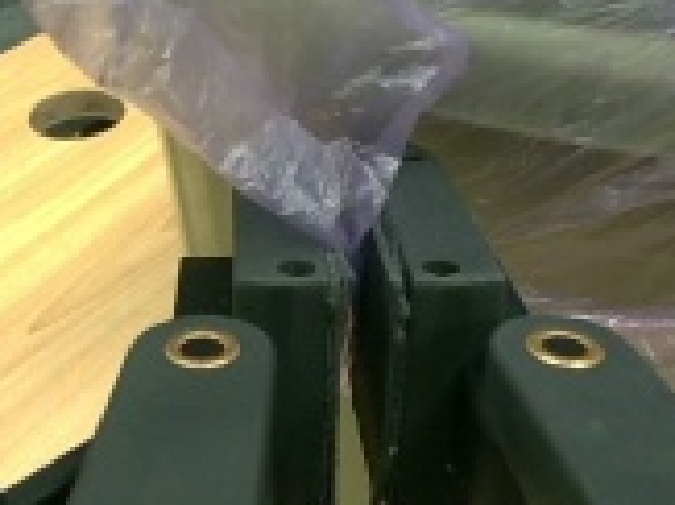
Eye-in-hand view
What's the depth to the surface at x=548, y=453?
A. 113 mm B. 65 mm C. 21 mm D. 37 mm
B
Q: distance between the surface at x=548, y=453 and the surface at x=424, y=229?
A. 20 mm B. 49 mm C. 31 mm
C
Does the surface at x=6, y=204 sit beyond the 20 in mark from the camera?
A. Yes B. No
B
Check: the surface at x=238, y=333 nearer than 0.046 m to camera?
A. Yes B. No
B
